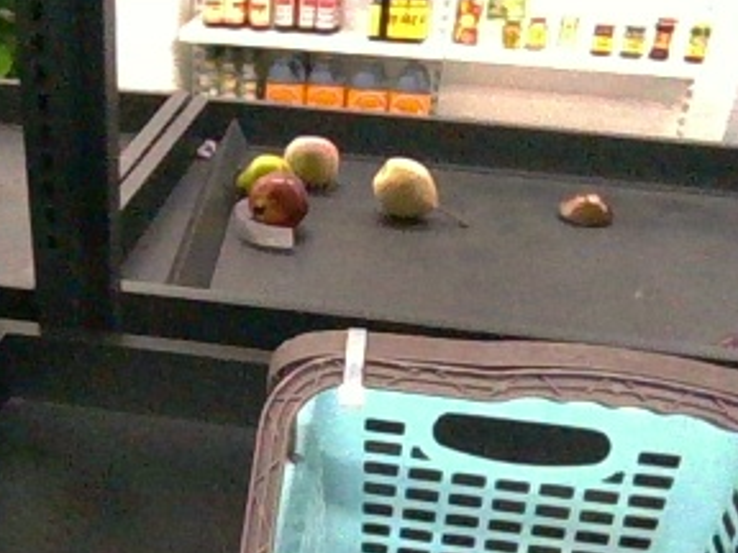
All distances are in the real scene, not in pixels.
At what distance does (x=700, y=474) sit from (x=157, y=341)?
0.489m

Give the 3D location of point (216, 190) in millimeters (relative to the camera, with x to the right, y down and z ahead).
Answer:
(-205, -114, 1379)

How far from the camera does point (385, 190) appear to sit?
142.8 cm

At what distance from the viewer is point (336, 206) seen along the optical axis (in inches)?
57.73

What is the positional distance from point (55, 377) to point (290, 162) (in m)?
0.664

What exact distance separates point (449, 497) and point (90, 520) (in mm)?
297

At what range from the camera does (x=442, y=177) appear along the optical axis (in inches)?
63.86

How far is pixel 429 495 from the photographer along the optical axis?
0.645 meters

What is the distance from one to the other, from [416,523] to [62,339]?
0.417 m

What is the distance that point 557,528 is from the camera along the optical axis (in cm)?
64.2

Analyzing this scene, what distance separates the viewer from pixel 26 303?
98.2 centimetres

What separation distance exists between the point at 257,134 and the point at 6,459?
94.8 cm

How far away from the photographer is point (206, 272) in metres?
1.191

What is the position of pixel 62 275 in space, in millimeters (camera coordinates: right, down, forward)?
(-275, -2, 904)

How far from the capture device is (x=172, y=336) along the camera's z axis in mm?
990

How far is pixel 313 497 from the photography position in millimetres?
578

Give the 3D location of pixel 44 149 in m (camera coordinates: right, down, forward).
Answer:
(-0.274, -0.108, 0.858)
